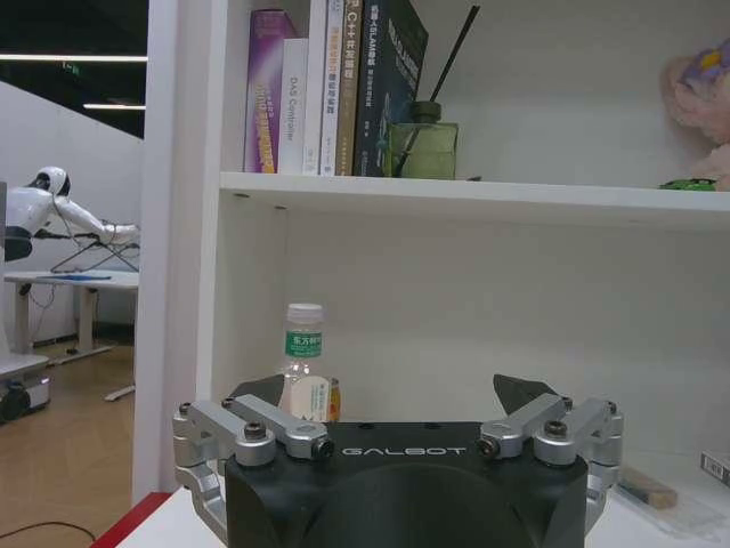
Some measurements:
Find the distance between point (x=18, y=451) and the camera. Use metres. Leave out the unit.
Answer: 2.094
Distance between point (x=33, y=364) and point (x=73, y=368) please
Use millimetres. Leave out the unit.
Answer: 1071
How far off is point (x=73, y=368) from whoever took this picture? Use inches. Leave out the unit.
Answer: 135.9
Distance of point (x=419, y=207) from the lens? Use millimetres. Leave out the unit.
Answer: 550
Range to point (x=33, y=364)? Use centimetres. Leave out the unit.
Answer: 248.6
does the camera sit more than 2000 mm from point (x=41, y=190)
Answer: Yes.
